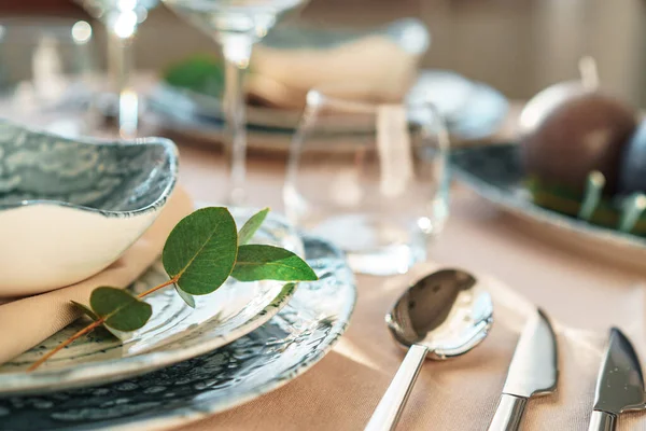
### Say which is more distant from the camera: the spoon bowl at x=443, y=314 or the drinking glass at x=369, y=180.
The drinking glass

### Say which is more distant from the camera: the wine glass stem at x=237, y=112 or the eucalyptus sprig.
The wine glass stem

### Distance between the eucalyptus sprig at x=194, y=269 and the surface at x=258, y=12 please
24.2 cm

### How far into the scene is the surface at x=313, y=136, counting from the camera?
64.5 cm

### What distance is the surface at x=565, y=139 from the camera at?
72.8 cm

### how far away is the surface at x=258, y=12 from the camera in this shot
67.4 cm

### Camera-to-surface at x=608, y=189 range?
73.1 cm

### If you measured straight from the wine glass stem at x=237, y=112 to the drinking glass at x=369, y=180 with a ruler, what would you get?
9.5 cm

